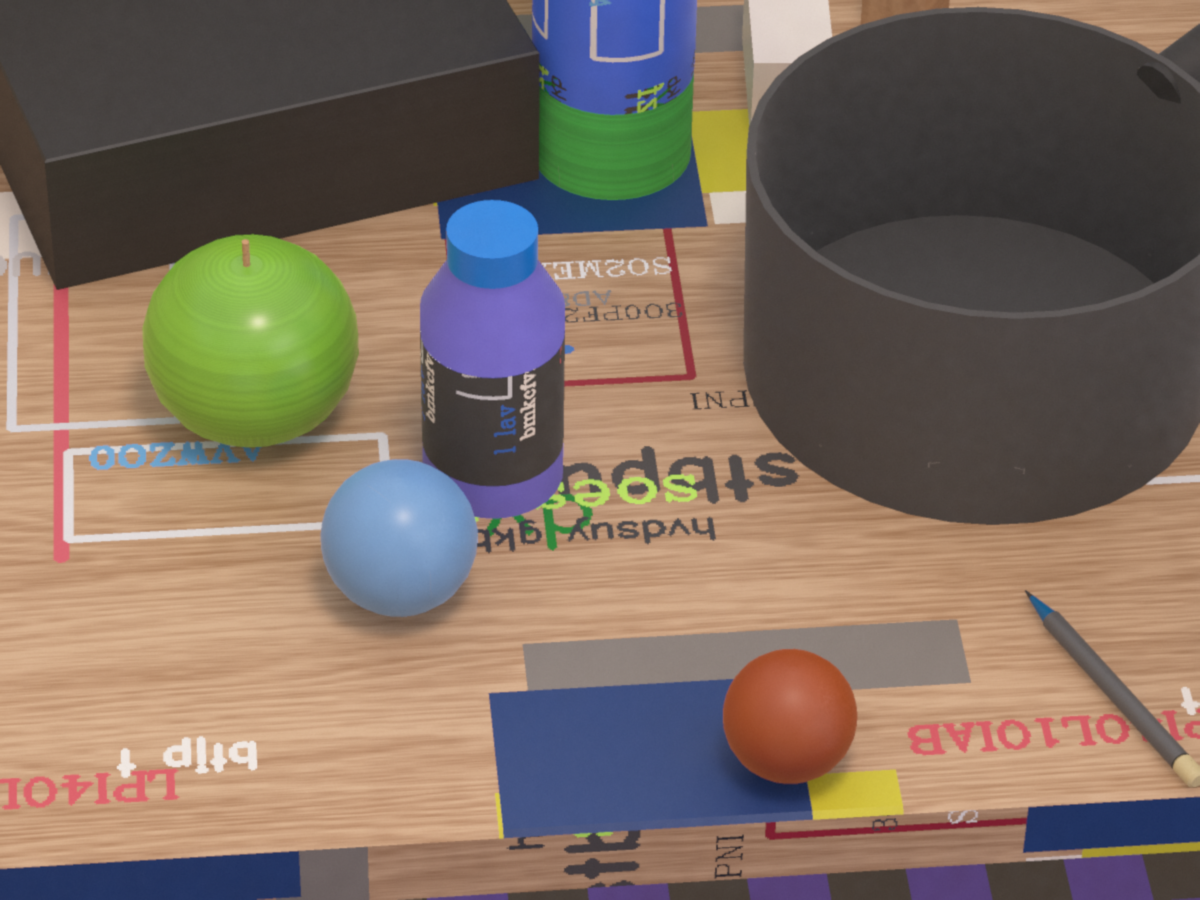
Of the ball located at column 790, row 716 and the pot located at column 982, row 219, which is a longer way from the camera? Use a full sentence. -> Measured from the camera, the farther of the ball located at column 790, row 716 and the pot located at column 982, row 219 is the pot.
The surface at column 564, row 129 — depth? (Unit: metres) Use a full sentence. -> From the lens, the surface at column 564, row 129 is about 1.55 m away.
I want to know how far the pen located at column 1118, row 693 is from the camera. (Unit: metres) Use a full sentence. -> The distance from the camera to the pen located at column 1118, row 693 is 1.38 m.
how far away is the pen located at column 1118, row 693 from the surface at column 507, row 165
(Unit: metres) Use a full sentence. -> Measured in 3D, the distance from the surface at column 507, row 165 to the pen located at column 1118, row 693 is 0.33 m.
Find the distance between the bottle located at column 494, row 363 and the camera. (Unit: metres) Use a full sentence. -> The picture puts the bottle located at column 494, row 363 at a depth of 1.39 m.
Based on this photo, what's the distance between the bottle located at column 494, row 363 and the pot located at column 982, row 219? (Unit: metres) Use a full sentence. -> The real-world distance between the bottle located at column 494, row 363 and the pot located at column 982, row 219 is approximately 0.25 m.
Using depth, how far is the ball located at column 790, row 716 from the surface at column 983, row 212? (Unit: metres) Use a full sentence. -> Measured in 3D, the distance from the ball located at column 790, row 716 to the surface at column 983, row 212 is 0.30 m.
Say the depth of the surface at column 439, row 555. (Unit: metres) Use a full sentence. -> Looking through the camera, the surface at column 439, row 555 is about 1.37 m away.
